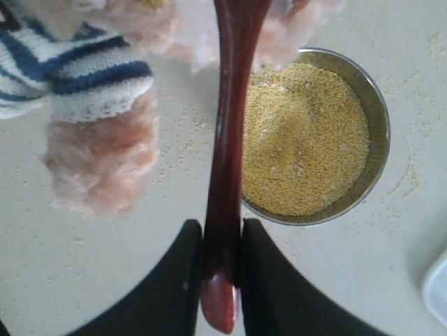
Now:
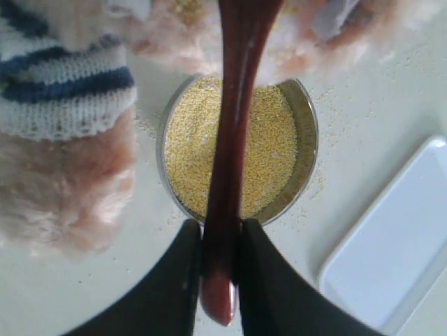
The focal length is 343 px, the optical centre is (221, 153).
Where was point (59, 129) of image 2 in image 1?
[88, 112]
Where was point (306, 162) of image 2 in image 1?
[379, 152]
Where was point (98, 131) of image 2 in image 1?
[117, 113]
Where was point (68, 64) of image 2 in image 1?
[88, 61]
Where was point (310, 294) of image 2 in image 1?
on the gripper
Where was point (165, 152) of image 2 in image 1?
hidden
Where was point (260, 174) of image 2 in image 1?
[328, 167]
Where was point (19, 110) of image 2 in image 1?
[62, 101]
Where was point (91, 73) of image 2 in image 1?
[107, 66]
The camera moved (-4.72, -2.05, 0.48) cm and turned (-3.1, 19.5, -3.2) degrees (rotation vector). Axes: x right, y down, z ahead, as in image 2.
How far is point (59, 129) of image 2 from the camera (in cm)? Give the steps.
In image 1: (88, 112)
Lens distortion: small
Without the rotation = (88, 112) rotated by (3.1, -19.5, 3.2) degrees = (-72, 68)
Disparity in x = -72 - 59 = -131 px
Pixels from centre = -72 - 221 = -293 px
Depth = (focal length · move right - pixels from centre · move ahead) / disparity = (343 · (-4.72) - (-293) · 0.48) / (-131) = (-1618.96 - (-140.64)) / (-131) = -1478.32 / (-131) = 11.3 cm
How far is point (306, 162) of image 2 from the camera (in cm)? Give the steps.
In image 1: (379, 152)
Lens distortion: small
Without the rotation = (379, 152) rotated by (3.1, -19.5, 3.2) degrees = (253, 139)
Disparity in x = 253 - 306 = -53 px
Pixels from centre = 253 - 221 = 32 px
Depth = (focal length · move right - pixels from centre · move ahead) / disparity = (343 · (-4.72) - 32 · 0.48) / (-53) = (-1618.96 - 15.36) / (-53) = -1634.32 / (-53) = 30.8 cm
